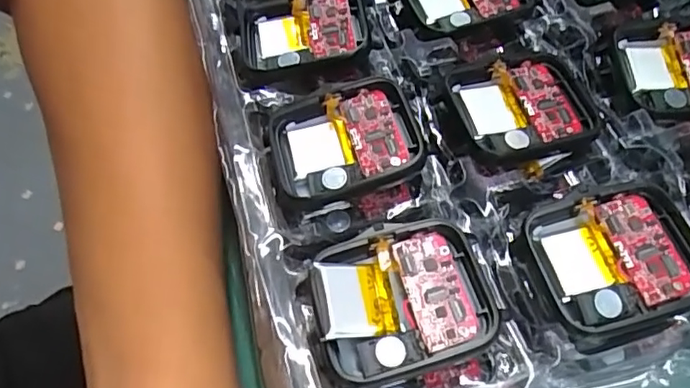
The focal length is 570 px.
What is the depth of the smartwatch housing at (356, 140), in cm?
16.9
